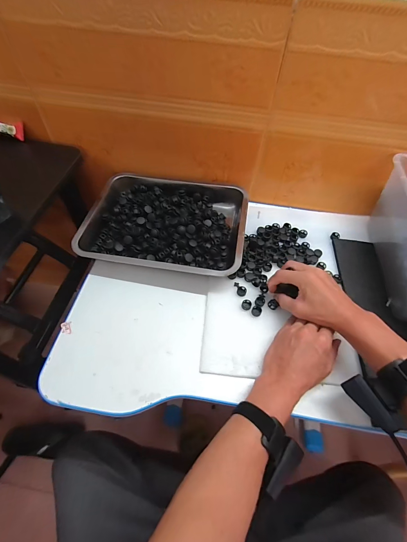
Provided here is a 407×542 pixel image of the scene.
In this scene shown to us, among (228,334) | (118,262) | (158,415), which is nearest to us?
(228,334)

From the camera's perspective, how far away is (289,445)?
33.3 cm

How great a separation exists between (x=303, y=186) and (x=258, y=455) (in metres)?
0.511

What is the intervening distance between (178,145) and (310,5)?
29.8cm

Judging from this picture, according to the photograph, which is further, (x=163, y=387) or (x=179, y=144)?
(x=179, y=144)

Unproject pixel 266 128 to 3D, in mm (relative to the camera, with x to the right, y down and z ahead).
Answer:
(117, -266, 494)

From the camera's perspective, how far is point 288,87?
17.18 inches

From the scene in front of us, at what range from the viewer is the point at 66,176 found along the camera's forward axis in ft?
1.827

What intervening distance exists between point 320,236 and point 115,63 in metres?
0.503

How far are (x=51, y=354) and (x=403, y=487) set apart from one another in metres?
1.131

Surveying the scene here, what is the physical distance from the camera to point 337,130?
48.1cm

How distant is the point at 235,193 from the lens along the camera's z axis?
1.936 feet

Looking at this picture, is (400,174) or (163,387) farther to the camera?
(400,174)

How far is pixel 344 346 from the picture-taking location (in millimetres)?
420

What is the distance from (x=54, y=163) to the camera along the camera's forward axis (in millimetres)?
648

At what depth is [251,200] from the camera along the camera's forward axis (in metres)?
0.654

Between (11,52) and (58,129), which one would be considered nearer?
(11,52)

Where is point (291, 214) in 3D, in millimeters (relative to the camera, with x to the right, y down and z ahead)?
(205, -133, 617)

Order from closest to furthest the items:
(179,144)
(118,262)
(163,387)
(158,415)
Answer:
(163,387) → (118,262) → (179,144) → (158,415)

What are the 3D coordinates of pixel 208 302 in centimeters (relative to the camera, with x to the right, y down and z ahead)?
(0.8, 5.7, 47.8)

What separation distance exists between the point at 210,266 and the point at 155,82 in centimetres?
34.2

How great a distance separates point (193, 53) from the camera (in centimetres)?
42.3

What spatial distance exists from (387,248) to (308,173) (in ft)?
0.699
